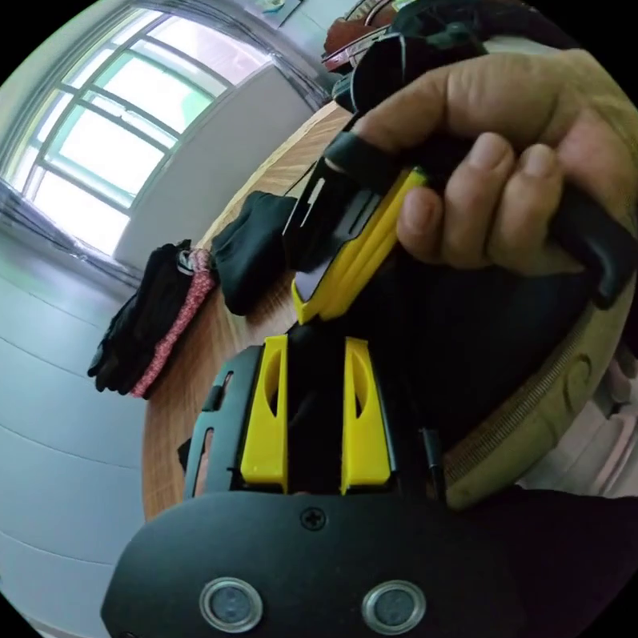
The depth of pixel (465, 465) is 14 centimetres.
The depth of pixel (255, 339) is 41 centimetres.
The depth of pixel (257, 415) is 7 centimetres.
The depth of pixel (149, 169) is 156 centimetres.
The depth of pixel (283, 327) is 37 centimetres.
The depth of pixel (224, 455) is 6 centimetres.
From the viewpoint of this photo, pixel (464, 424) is 15 centimetres away.
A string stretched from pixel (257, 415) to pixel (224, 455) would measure 2 centimetres.
